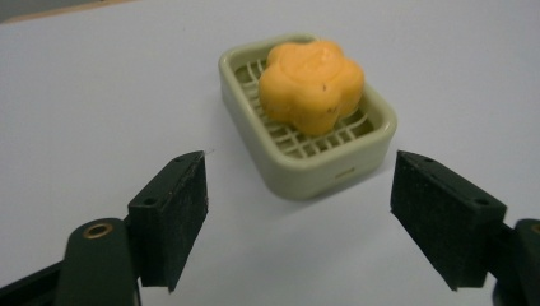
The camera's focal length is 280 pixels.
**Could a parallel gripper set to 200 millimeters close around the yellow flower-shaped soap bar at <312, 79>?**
yes

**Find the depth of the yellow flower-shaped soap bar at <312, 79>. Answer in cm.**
15.5 centimeters

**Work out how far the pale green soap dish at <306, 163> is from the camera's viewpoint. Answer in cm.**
14.8 centimeters

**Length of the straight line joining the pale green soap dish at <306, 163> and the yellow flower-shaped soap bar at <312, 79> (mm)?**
48 millimeters

